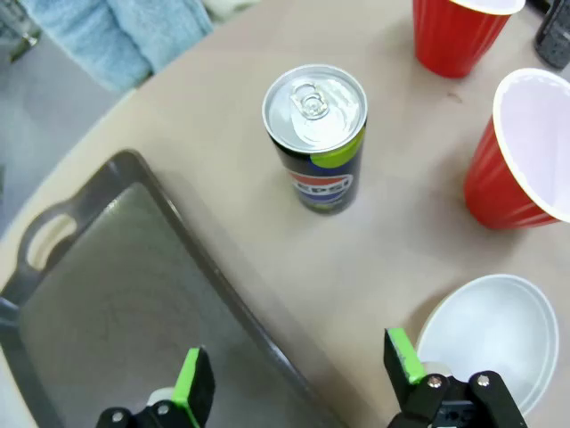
- Give the depth of the can at pixel [313, 134] relative to the camera. I need it in m.
= 0.142
- Give the depth of pixel [411, 92] relative to the camera. I need it in m.
= 0.260
- Give the depth of pixel [156, 380] relative to the camera. I need it in m.
= 0.218
- Give the depth of pixel [72, 67] relative to the camera. I need it in m.
= 1.311
- Give the depth of pixel [316, 43] relative to the camera. I need it in m.
= 0.276
- Give the depth of pixel [216, 267] relative to the camera. I need it in m.
= 0.227
